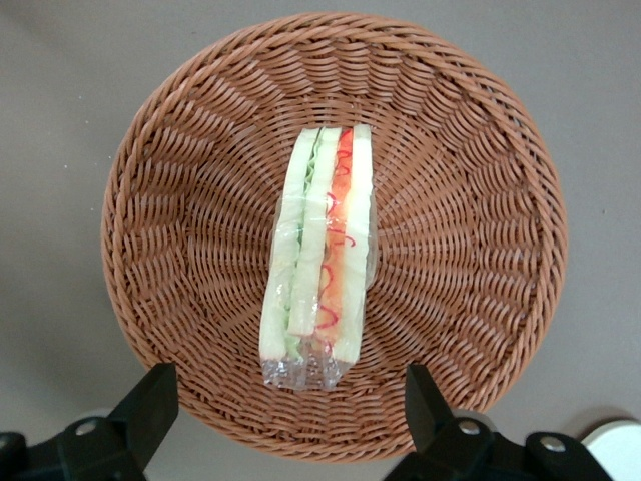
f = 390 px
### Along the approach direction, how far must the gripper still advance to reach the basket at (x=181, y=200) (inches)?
5.2

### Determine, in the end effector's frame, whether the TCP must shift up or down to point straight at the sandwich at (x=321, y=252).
up

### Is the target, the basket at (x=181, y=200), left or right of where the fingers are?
left

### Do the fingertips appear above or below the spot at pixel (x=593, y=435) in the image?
above

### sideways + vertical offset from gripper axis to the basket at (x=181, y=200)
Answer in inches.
3.5 to the left, 2.5 up

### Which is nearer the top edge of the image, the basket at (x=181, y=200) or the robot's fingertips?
the basket at (x=181, y=200)

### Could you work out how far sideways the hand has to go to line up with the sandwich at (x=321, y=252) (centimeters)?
1.1 to the right

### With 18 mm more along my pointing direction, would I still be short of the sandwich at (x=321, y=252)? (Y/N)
Y

